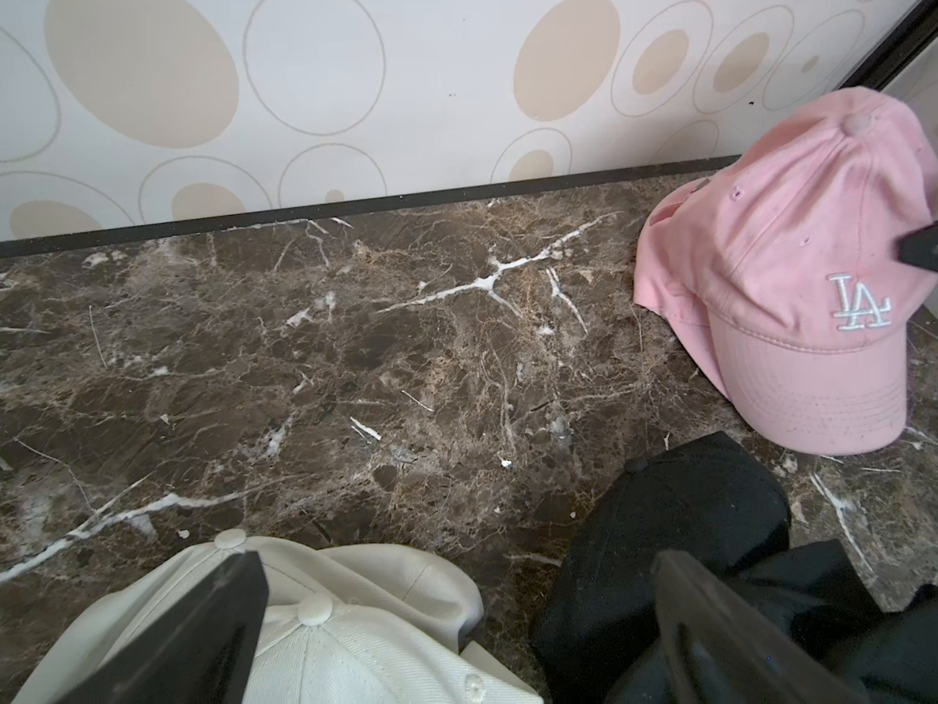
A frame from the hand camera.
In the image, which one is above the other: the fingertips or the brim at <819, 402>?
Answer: the brim at <819, 402>
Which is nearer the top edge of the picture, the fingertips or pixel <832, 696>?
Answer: the fingertips
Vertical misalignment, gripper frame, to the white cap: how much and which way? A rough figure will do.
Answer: down by 9 cm
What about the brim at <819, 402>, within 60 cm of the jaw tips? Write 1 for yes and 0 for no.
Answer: 1
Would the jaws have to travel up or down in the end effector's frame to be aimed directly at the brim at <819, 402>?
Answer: down
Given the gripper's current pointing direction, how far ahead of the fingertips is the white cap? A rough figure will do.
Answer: approximately 5 cm
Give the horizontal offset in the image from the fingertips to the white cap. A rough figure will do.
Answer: left by 4 cm
